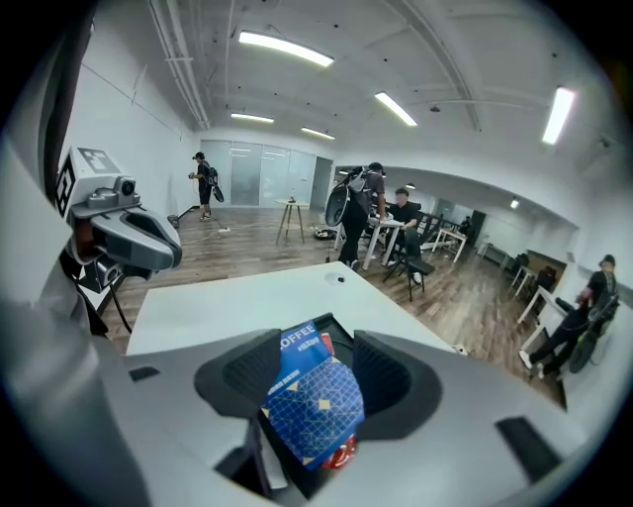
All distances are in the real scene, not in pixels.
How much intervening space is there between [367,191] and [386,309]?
4.882 feet

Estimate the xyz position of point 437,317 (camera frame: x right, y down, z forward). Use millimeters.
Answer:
(1351, 684, 1356)

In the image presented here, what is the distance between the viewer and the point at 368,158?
171.15 inches

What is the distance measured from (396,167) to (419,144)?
967mm

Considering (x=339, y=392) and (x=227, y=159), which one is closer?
(x=339, y=392)

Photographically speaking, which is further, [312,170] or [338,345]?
[312,170]

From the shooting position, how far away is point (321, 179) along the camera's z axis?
571.2 cm

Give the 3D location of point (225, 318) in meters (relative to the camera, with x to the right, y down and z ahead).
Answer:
(-0.185, 0.122, 0.257)

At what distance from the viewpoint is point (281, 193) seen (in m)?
5.389

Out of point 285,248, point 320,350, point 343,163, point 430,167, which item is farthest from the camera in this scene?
point 343,163

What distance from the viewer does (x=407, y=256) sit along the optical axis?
157.6cm

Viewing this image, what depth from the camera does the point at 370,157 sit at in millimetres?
4277

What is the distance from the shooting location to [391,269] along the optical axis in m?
2.237

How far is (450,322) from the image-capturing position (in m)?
1.291

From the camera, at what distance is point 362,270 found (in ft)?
6.790

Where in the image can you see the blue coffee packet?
[315,401]

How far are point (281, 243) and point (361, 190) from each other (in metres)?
1.665

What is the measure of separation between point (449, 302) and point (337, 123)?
19.954 feet
